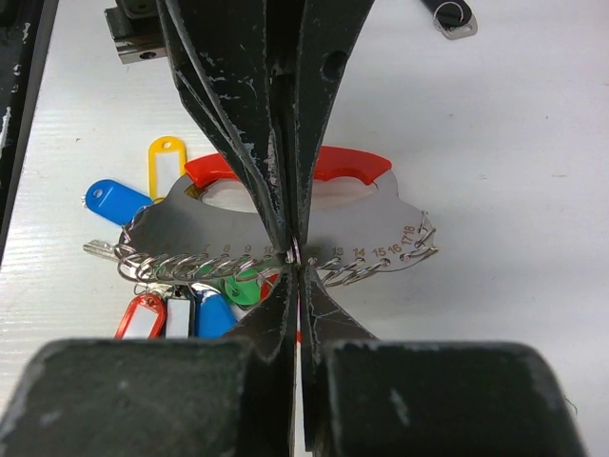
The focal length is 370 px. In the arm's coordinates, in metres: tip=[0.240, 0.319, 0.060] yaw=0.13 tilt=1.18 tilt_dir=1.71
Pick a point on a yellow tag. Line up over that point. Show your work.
Yellow tag: at (167, 151)
Spot straight below the gripper: (302, 289)
Offset right in the image ~ -0.083 m
Offset up in the image ~ 0.085 m
Image right, in the arm's axes = (cos(yaw), sin(yaw)) = (cos(0.13), sin(0.13)) = (0.992, 0.130)
Image up, in the arm's axes = (-sin(yaw), cos(yaw)) = (-0.130, 0.992)
Move = offset right * image right + offset up * image up = -0.083 * (0.992, 0.130) + 0.085 * (-0.130, 0.992) = (-0.093, 0.074) m
New position = tip + move = (0.240, 0.319) + (-0.093, 0.074) = (0.147, 0.393) m
Length of the move = sqrt((-0.093)**2 + 0.074**2) = 0.119 m
Lined up before the move (within 0.02 m)? 0.119 >= 0.02, so no
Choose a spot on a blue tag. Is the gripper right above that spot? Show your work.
Blue tag: at (108, 199)
Spot straight below the gripper: (302, 289)
Offset right in the image ~ -0.113 m
Offset up in the image ~ 0.053 m
Image right, in the arm's axes = (cos(yaw), sin(yaw)) = (cos(0.13), sin(0.13)) = (0.992, 0.130)
Image up, in the arm's axes = (-sin(yaw), cos(yaw)) = (-0.130, 0.992)
Move = offset right * image right + offset up * image up = -0.113 * (0.992, 0.130) + 0.053 * (-0.130, 0.992) = (-0.119, 0.038) m
New position = tip + move = (0.240, 0.319) + (-0.119, 0.038) = (0.121, 0.357) m
Length of the move = sqrt((-0.119)**2 + 0.038**2) = 0.125 m
Lined up (within 0.02 m)? 0.125 >= 0.02, so no
